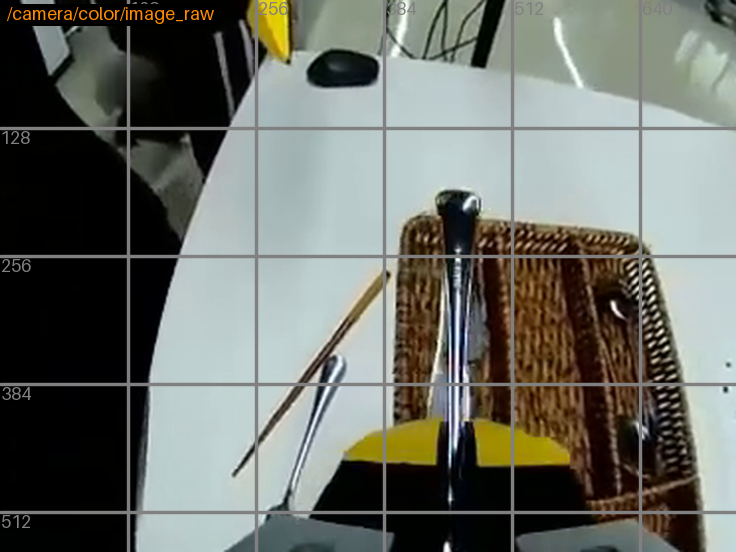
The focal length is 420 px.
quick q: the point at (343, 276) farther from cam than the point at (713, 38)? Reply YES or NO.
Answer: NO.
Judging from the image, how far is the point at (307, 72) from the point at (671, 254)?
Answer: 54.6 centimetres.
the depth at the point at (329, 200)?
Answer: 44.0 centimetres.
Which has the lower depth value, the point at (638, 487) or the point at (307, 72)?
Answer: The point at (638, 487).
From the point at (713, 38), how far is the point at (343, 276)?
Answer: 493.2 centimetres.
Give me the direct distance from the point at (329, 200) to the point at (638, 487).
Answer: 41.6 centimetres.
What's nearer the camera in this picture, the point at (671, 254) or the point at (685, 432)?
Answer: The point at (685, 432).
